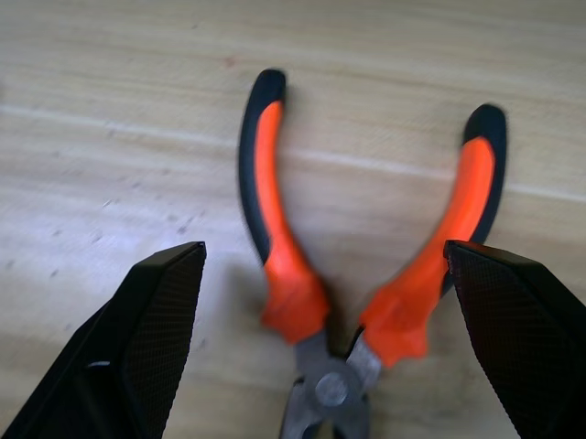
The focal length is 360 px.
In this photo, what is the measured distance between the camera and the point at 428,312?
0.365ft

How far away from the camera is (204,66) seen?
0.491 ft

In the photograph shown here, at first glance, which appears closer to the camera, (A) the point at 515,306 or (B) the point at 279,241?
(A) the point at 515,306

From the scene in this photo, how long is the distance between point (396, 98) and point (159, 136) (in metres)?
0.10

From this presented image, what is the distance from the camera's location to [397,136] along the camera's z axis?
0.14m

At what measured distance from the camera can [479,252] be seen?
86 mm

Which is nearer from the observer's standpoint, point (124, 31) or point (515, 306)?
point (515, 306)

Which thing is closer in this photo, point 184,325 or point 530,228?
point 184,325

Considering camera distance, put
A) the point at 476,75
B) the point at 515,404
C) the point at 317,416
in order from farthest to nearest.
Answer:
the point at 476,75, the point at 317,416, the point at 515,404

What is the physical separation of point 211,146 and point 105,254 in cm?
5.7

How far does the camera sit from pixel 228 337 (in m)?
0.12

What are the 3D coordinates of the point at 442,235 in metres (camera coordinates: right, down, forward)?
(0.052, 0.005, 0.123)

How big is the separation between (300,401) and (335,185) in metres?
0.07

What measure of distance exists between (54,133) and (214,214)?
0.08 meters

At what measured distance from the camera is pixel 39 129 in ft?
0.48

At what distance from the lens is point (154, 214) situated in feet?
0.45

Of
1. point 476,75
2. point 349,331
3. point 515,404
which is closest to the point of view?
point 515,404

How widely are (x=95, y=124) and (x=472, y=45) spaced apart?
15.8 centimetres

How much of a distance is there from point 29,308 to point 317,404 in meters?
0.11

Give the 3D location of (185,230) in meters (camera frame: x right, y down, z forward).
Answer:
(-0.039, 0.004, 0.134)

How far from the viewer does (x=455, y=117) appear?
14.1 centimetres

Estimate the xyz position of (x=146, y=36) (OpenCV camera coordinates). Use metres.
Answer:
(-0.062, -0.079, 0.154)

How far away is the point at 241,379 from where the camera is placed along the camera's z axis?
0.401 feet
